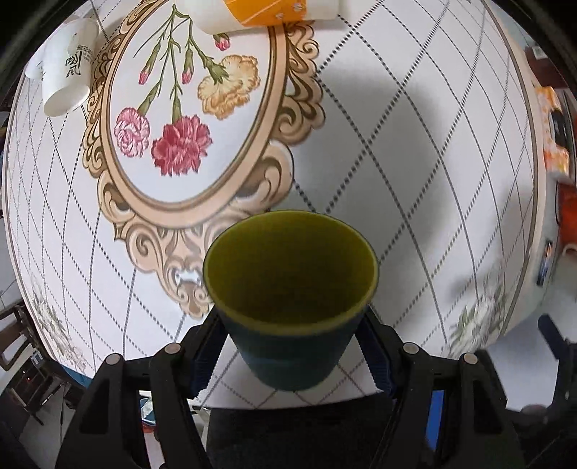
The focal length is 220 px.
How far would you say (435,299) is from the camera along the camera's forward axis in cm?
17.9

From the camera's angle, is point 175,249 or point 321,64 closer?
point 321,64

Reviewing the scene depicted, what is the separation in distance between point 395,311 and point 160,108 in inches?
10.33

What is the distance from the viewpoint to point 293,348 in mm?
71

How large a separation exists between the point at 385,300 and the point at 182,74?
0.825ft

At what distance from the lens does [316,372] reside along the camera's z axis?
0.095 metres

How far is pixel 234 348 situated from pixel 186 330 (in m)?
0.048

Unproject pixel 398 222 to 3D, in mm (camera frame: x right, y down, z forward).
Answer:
(84, -18, 156)

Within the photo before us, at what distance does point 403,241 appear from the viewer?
16.1 cm

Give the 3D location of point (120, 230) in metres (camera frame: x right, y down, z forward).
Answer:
(-0.147, -0.012, 0.150)

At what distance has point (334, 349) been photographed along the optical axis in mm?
83

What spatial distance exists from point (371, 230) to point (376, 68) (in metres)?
0.131

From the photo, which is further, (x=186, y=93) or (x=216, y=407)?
(x=216, y=407)

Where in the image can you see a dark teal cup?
(290,288)

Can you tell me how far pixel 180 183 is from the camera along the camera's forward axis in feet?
0.468

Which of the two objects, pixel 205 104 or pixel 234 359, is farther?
pixel 234 359

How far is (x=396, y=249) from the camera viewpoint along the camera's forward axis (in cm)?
16.3

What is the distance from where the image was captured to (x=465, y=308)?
0.612 ft
